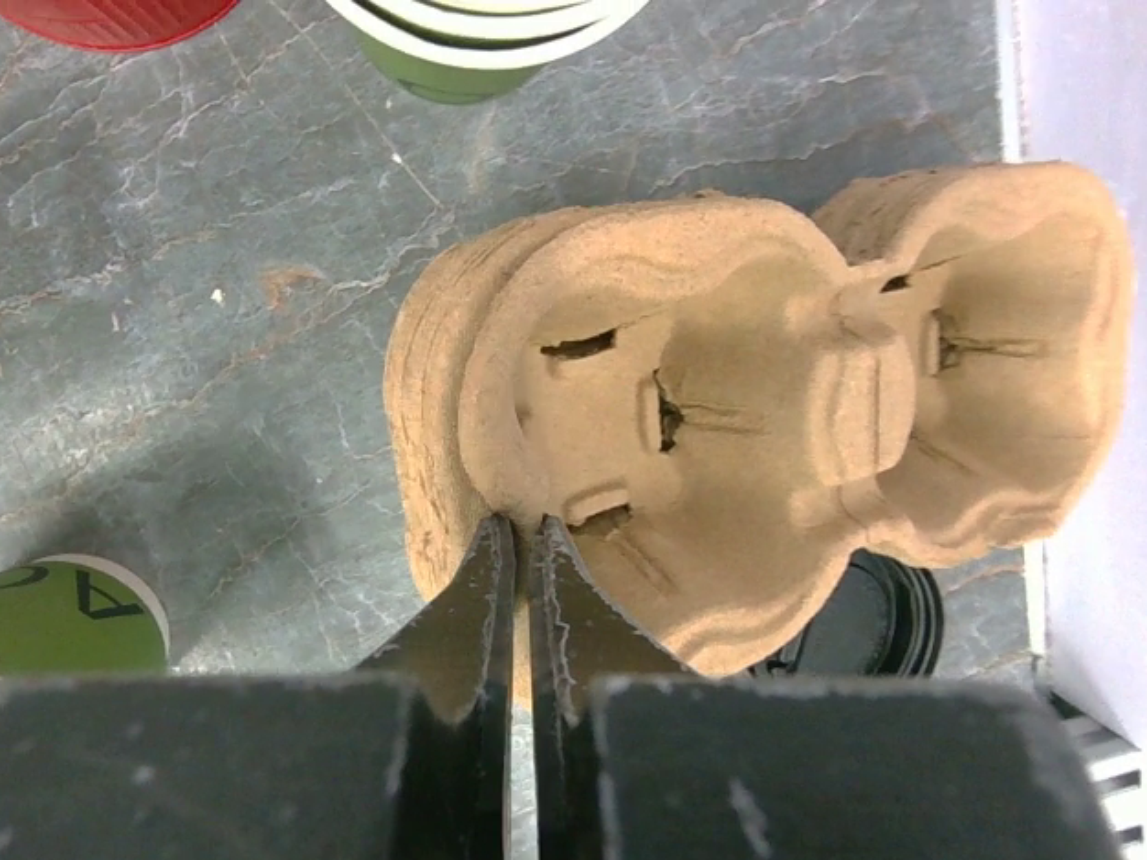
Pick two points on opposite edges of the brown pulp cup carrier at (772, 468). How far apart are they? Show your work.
Actual span ≈ 9.7 cm
Endpoints: (744, 199), (791, 637)
Span in pixels = √((791 − 744)² + (637 − 199)²) = 441 px
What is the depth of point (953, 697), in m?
0.034
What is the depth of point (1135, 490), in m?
0.314
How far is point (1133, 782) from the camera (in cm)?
35.6
